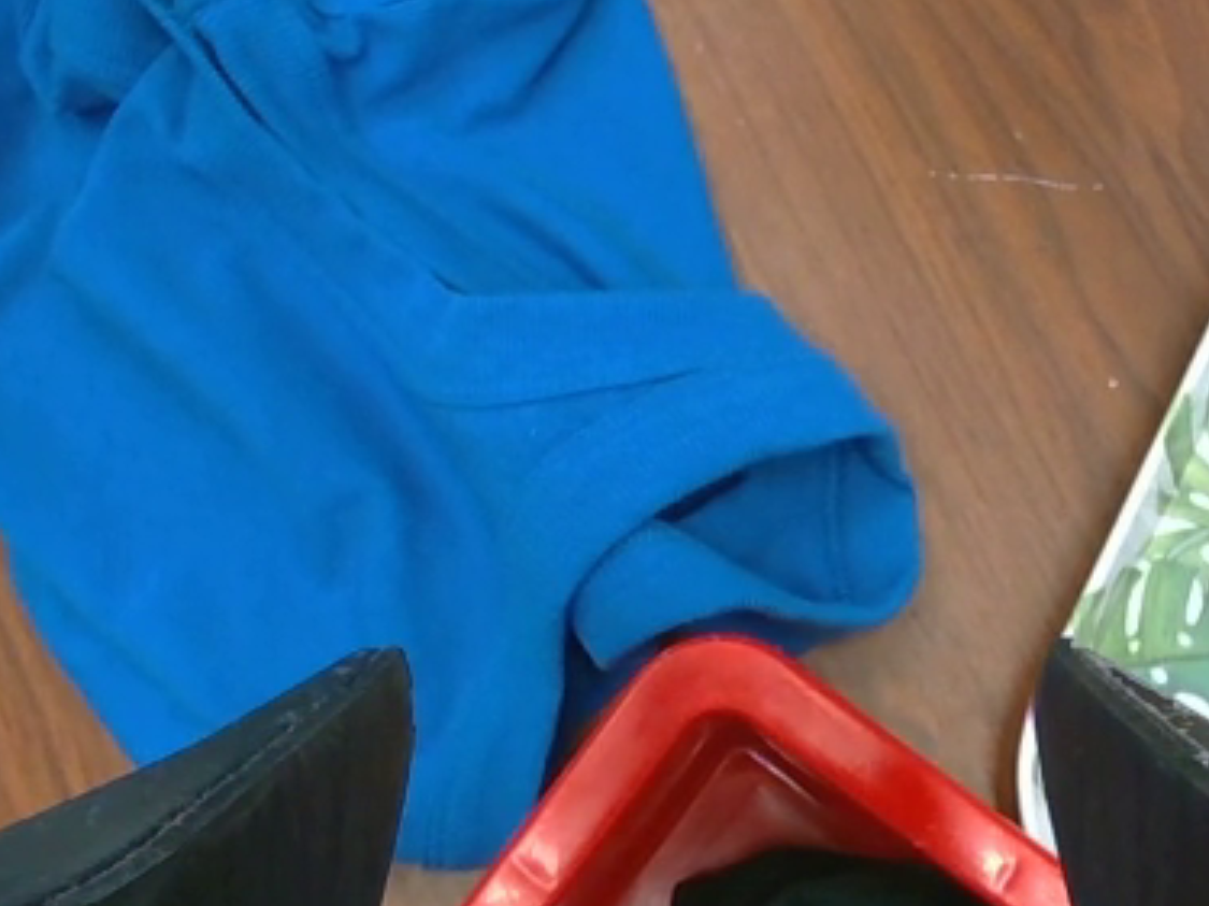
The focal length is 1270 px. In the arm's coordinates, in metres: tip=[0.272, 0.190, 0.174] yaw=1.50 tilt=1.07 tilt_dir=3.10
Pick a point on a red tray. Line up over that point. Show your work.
Red tray: pixel (646, 794)
Going straight down, the gripper lands at: (749, 707)
Error right in the image ≈ -0.021 m
Error up in the image ≈ -0.016 m
Image right, in the arm's axes = (cos(yaw), sin(yaw)) = (cos(1.50), sin(1.50)) = (0.071, 0.997)
Image up, in the arm's axes = (-sin(yaw), cos(yaw)) = (-0.997, 0.071)
Move = error right × image right + error up × image up = -0.021 × (0.071, 0.997) + (-0.016) × (-0.997, 0.071) = (0.014, -0.022) m
New position = tip + move = (0.272, 0.190) + (0.014, -0.022) = (0.286, 0.168) m
Length of the move = √(0.014² + (-0.022)²) = 0.026 m
Already lined up (within 0.02 m)? 0.026 ≥ 0.02, so no
